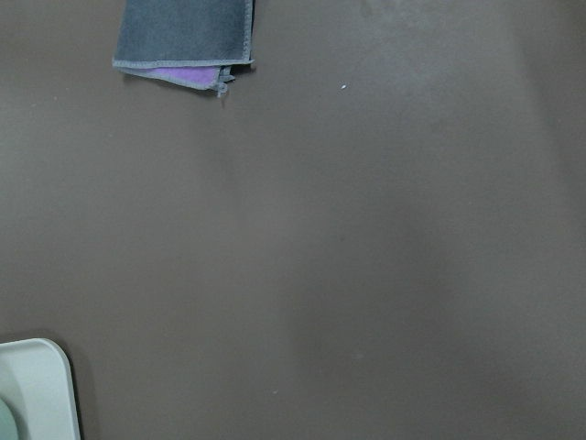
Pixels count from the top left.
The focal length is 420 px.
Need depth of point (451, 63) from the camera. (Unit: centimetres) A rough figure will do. 32 cm
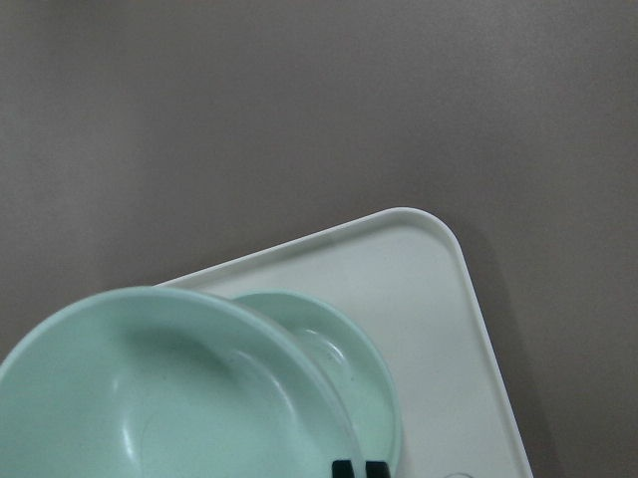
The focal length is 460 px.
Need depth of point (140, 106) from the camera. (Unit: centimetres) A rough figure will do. 34 cm
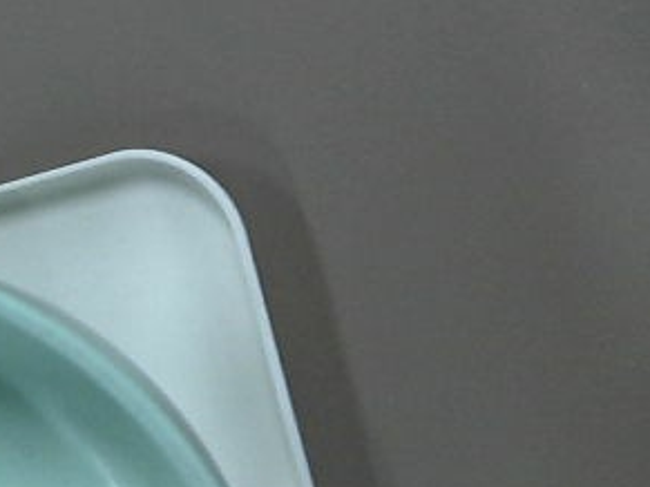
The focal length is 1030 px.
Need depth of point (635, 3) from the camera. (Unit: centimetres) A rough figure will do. 29 cm
